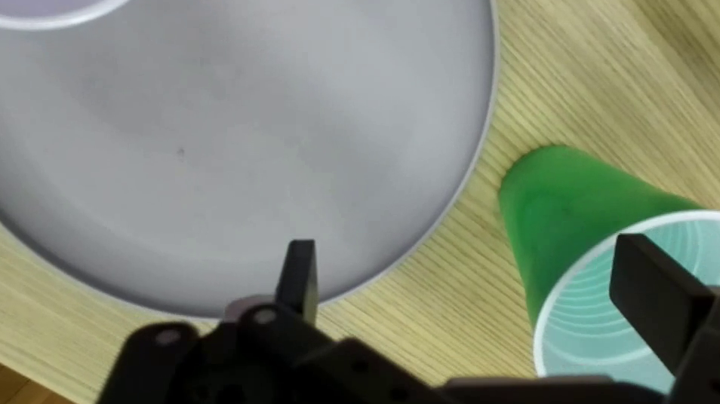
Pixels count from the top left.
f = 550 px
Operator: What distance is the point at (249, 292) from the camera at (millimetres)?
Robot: 298
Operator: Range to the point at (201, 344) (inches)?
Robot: 4.4
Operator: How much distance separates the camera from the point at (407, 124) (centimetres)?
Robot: 27.1
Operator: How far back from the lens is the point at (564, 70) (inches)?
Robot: 10.5
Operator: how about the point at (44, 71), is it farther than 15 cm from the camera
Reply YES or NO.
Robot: YES
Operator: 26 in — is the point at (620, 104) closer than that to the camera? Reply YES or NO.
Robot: YES
